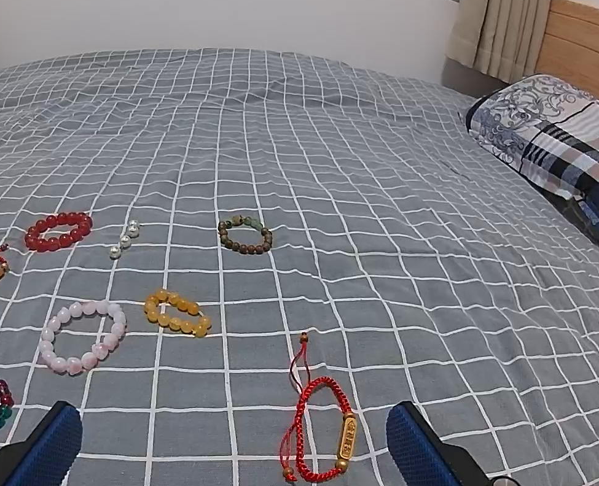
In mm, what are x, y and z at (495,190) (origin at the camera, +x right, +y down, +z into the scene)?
(391, -115, 679)

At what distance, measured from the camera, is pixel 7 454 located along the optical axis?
58 millimetres

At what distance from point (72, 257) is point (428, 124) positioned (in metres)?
0.93

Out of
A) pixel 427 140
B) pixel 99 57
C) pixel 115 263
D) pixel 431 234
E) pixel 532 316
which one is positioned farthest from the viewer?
pixel 99 57

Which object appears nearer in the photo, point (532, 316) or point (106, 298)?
point (106, 298)

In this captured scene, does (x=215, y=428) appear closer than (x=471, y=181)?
Yes

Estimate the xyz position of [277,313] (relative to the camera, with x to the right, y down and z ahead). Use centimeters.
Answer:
(-1.7, 5.8, 30.9)

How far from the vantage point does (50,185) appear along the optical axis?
1.401 feet

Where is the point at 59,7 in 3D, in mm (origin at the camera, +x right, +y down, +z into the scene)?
(-734, -838, 898)

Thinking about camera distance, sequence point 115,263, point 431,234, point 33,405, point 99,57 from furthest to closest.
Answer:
point 99,57
point 431,234
point 115,263
point 33,405

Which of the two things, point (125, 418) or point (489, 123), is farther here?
point (489, 123)

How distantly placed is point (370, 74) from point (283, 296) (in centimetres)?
104.3

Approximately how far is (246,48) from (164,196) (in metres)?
0.91

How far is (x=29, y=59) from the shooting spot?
970 millimetres

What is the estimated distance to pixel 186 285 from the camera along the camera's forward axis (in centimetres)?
31.6

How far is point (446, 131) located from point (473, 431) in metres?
0.89

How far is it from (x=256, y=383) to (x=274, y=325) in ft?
0.20

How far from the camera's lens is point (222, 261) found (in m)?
0.35

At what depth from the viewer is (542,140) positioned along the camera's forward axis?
0.73 m

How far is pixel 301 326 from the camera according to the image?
30.0 cm

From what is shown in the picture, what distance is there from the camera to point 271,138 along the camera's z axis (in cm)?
68.7

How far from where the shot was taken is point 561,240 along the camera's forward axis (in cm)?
54.3

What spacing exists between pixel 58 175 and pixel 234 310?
0.36m
